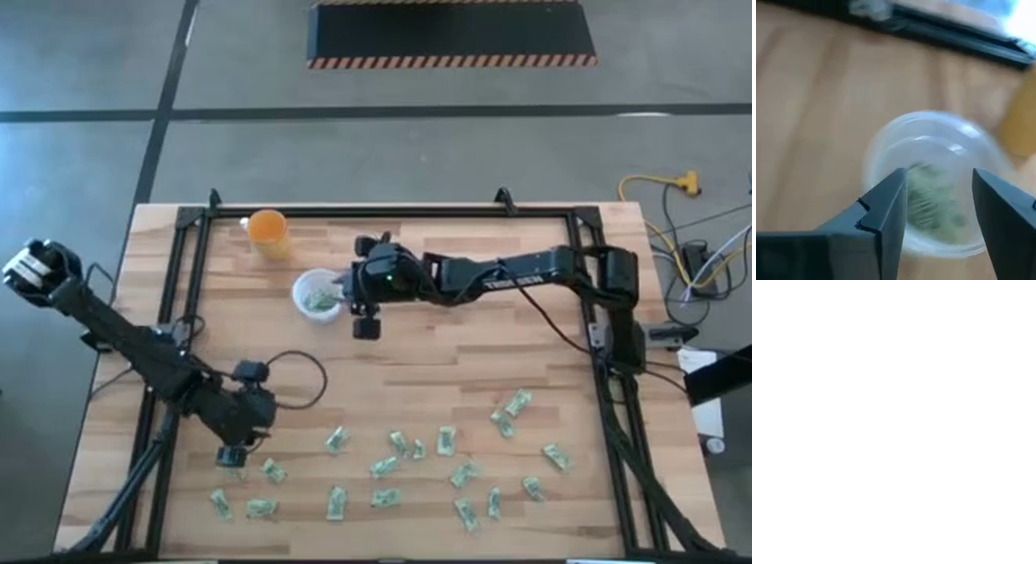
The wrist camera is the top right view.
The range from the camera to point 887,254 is 0.068 metres.
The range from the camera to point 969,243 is 0.147 metres.
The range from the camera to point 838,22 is 0.384 metres.
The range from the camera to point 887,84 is 0.329 metres.
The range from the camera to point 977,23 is 0.486 metres.
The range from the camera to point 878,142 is 0.171 metres.
